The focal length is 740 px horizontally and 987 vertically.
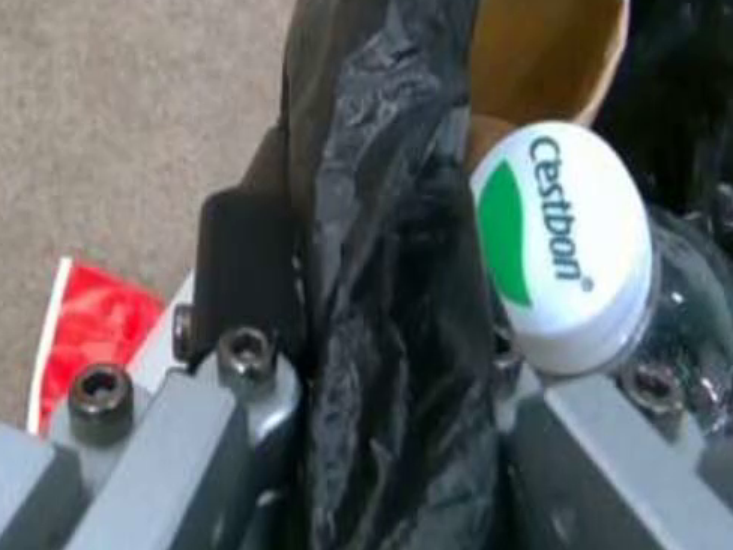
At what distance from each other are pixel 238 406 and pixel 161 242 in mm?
530

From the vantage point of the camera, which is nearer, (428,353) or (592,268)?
(428,353)

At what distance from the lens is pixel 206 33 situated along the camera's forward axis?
2.305 ft

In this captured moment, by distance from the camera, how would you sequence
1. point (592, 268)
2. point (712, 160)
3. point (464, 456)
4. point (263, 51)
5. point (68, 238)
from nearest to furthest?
1. point (464, 456)
2. point (592, 268)
3. point (712, 160)
4. point (68, 238)
5. point (263, 51)

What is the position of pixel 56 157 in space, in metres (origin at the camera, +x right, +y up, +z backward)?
(-0.244, 0.068, -0.544)

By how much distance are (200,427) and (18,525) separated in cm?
1.9

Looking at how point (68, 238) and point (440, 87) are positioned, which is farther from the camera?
point (68, 238)

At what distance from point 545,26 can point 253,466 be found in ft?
0.33

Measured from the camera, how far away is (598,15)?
5.87 inches

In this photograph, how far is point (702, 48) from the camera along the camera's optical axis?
0.20 meters

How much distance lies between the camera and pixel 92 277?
19.95 inches

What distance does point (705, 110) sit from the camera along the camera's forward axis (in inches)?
8.55

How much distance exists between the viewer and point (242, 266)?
9.6 centimetres

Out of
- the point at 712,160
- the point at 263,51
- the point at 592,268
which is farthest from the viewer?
the point at 263,51

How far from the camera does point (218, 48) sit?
0.71m

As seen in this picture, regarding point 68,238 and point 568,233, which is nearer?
point 568,233

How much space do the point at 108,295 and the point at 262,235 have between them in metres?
0.44

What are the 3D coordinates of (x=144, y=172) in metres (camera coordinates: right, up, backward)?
(-0.187, 0.065, -0.596)

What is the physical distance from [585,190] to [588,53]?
37 mm

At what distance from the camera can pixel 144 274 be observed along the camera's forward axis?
563mm

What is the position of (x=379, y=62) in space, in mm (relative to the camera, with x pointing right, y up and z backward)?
(1, 21, -94)

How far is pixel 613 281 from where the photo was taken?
0.12m
